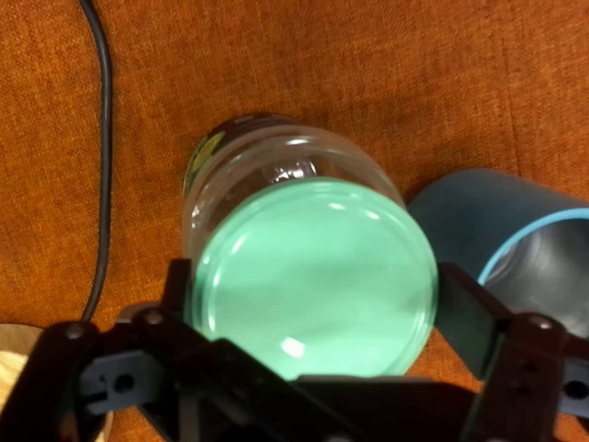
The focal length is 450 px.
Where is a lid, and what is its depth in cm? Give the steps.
Pixel: (317, 275)
Edge pixels: (219, 226), (427, 336)
Apparent size = sqrt((427 - 219)^2 + (336 - 226)^2) = 235 px
Real size: about 8.1 cm
Distance from the camera = focal length * real size / apparent size = 450 * 8.1 / 235 = 15.5 cm
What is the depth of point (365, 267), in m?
0.15
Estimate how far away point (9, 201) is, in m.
0.26
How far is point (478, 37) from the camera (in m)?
0.24
